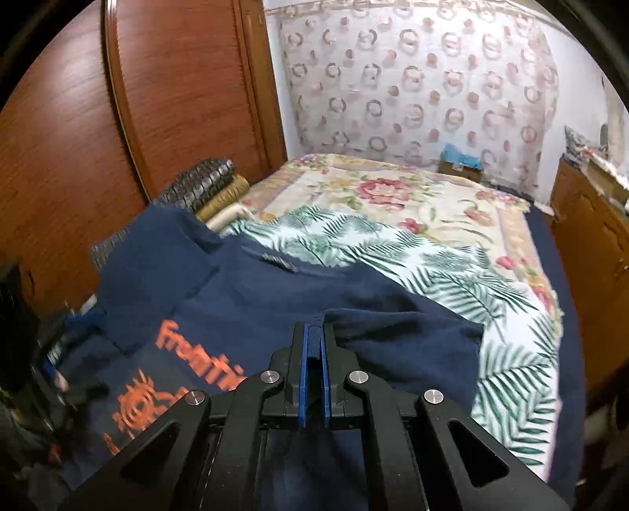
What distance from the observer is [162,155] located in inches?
29.80

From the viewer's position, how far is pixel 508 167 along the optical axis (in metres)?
1.25

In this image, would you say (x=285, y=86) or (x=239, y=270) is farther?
(x=285, y=86)

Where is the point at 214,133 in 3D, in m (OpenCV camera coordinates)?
(-0.458, -0.618, 0.941)

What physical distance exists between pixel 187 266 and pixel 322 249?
0.18m

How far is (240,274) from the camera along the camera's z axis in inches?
11.56

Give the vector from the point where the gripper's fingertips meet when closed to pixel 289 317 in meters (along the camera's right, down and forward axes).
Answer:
(-0.026, 0.014, 0.110)

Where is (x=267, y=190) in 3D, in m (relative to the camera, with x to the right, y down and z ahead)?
(-0.214, -0.350, 1.070)

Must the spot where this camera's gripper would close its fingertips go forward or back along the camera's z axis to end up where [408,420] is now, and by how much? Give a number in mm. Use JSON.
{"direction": "back", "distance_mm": 68}

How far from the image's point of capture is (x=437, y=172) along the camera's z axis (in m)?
1.61

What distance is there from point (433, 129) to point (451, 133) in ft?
0.49

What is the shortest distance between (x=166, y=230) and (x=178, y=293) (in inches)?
3.97

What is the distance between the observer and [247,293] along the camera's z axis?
269mm

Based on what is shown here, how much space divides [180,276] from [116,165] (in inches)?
30.46

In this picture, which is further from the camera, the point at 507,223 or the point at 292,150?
the point at 292,150

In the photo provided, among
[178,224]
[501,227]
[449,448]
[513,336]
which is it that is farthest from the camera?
[501,227]

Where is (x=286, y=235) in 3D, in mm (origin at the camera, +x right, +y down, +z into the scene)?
(-40, -46, 352)

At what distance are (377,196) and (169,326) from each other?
2.939 feet

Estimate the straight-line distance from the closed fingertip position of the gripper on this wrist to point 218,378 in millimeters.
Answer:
134

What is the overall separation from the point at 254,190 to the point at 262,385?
1.12 m

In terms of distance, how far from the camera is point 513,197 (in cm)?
89.8

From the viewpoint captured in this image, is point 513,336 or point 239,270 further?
point 239,270

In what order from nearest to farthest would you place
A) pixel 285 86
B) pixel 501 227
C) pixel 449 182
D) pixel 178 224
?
1. pixel 178 224
2. pixel 501 227
3. pixel 449 182
4. pixel 285 86

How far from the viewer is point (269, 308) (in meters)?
0.25

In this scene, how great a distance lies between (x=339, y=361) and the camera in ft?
0.28

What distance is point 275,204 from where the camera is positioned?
974 mm

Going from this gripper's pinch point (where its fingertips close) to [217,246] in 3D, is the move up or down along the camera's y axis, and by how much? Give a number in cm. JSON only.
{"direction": "up", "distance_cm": 6.6}
